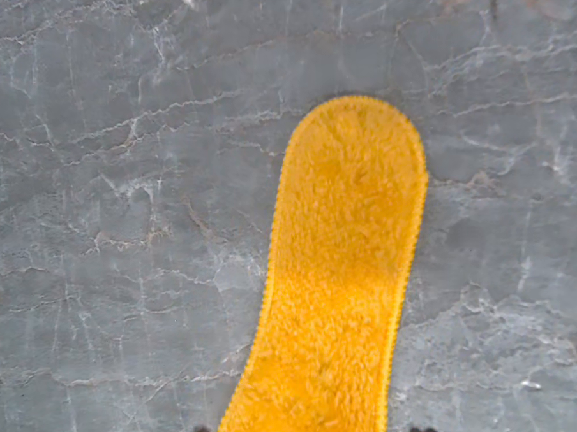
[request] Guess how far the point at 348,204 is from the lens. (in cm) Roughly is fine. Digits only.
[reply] 18
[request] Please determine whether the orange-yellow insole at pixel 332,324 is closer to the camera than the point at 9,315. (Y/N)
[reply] Y
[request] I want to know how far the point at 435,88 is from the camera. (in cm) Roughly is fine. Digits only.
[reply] 17
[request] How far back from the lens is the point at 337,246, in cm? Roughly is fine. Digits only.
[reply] 18
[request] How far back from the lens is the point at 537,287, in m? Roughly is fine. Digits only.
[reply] 0.16
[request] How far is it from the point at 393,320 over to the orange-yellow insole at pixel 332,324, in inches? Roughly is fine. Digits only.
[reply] 1
